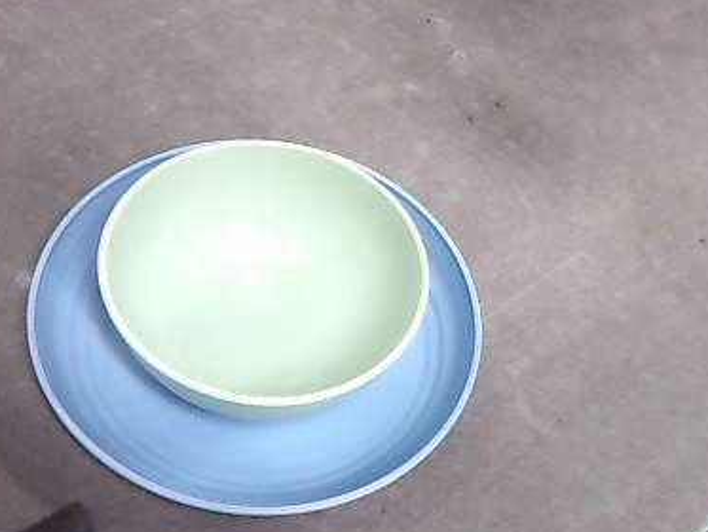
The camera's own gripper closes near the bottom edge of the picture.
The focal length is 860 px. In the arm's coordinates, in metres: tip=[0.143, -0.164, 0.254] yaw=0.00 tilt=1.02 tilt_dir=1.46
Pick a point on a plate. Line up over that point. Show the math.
Plate: at (272, 472)
Spot straight below the gripper: below the picture
Offset right in the picture ≈ -0.024 m
Offset up in the picture ≈ 0.119 m
Picture right, in the arm's axes = (cos(yaw), sin(yaw)) = (cos(0.00), sin(0.00)) = (1.000, 0.000)
Picture up, in the arm's axes = (-sin(yaw), cos(yaw)) = (0.000, 1.000)
Move = offset right · picture right + offset up · picture up = -0.024 · (1.000, 0.000) + 0.119 · (0.000, 1.000) = (-0.024, 0.119) m
Goal = tip + move = (0.143, -0.164) + (-0.024, 0.119) = (0.119, -0.045) m
Length of the move = √((-0.024)² + 0.119²) = 0.121 m
Lined up already (within 0.02 m)? 0.121 ≥ 0.02, so no
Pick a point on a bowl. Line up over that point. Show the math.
Bowl: at (260, 266)
Spot straight below the gripper: below the picture
Offset right in the picture ≈ -0.040 m
Offset up in the picture ≈ 0.226 m
Picture right, in the arm's axes = (cos(yaw), sin(yaw)) = (cos(0.00), sin(0.00)) = (1.000, 0.000)
Picture up, in the arm's axes = (-sin(yaw), cos(yaw)) = (0.000, 1.000)
Move = offset right · picture right + offset up · picture up = -0.040 · (1.000, 0.000) + 0.226 · (0.000, 1.000) = (-0.040, 0.226) m
Goal = tip + move = (0.143, -0.164) + (-0.040, 0.226) = (0.103, 0.062) m
Length of the move = √((-0.040)² + 0.226²) = 0.230 m
Lined up already (within 0.02 m)? 0.230 ≥ 0.02, so no
